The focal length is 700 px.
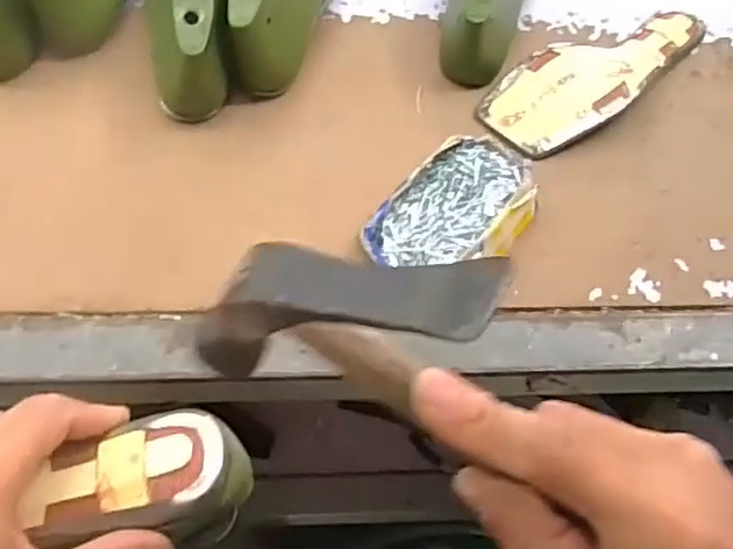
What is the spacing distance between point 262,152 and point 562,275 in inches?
9.31

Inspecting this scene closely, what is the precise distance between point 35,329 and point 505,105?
1.184 feet

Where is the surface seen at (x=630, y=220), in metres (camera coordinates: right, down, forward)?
(0.184, -0.040, 0.484)

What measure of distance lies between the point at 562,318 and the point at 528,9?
307mm

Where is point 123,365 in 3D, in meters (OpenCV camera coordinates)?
(-0.144, 0.052, 0.425)

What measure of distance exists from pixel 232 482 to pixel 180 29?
11.46 inches

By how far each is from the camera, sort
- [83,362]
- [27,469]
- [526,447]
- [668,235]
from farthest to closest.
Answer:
1. [668,235]
2. [83,362]
3. [27,469]
4. [526,447]

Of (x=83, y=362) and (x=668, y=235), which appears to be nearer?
(x=83, y=362)

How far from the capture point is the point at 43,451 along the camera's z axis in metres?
0.313

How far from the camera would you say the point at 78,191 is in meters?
0.491

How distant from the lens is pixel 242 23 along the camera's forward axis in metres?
0.463

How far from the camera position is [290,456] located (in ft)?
2.567

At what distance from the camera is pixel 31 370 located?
16.37 inches

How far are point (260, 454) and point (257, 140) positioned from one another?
1.268 ft

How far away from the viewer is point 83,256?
467 mm

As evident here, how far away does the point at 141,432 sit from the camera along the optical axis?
344mm

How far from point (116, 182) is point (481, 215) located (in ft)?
0.858

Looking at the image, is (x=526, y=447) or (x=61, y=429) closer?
(x=526, y=447)

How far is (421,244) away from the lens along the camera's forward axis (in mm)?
459

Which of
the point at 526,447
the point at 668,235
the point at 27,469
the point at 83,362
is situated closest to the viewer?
the point at 526,447

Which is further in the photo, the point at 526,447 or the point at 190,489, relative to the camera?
the point at 190,489

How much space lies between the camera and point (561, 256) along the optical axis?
47.0cm

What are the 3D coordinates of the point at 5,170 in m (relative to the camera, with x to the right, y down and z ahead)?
(-0.255, -0.076, 0.488)
